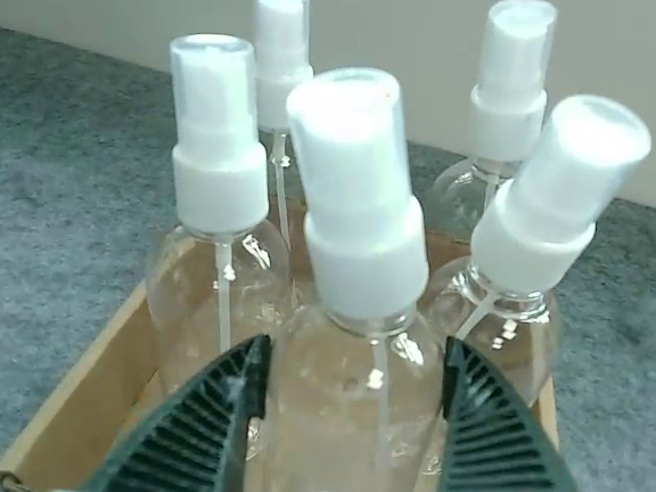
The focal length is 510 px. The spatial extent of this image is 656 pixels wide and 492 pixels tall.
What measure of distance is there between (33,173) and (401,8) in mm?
257

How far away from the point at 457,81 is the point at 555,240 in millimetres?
283

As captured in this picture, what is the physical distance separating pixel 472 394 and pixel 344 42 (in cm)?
32.8

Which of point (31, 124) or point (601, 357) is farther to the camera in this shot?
point (31, 124)

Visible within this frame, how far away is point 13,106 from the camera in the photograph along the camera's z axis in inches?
14.61

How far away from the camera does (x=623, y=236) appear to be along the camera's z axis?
326 millimetres

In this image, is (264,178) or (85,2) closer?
(264,178)

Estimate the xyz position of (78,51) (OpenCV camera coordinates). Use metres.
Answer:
(-0.217, -0.168, 0.452)

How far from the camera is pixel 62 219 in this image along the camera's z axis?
0.283 m

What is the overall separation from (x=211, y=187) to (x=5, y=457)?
3.73 inches

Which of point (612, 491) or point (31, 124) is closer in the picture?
point (612, 491)

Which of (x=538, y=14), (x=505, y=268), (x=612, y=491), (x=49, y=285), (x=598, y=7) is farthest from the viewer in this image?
(x=598, y=7)

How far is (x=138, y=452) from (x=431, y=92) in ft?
1.116

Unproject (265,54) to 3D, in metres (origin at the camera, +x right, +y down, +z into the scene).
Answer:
(-0.020, -0.061, 0.164)

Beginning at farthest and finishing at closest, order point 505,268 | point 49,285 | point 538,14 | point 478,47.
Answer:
1. point 478,47
2. point 49,285
3. point 538,14
4. point 505,268

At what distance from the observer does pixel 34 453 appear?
0.472 ft

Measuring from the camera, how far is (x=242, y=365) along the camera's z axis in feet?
0.361

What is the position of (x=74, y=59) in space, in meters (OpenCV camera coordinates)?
(-0.213, -0.157, 0.439)

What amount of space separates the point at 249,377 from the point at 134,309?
0.307 ft

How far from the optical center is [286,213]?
0.202m

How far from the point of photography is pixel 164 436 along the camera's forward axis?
8.9 cm

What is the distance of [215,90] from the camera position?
110 mm

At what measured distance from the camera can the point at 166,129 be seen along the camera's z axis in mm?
370
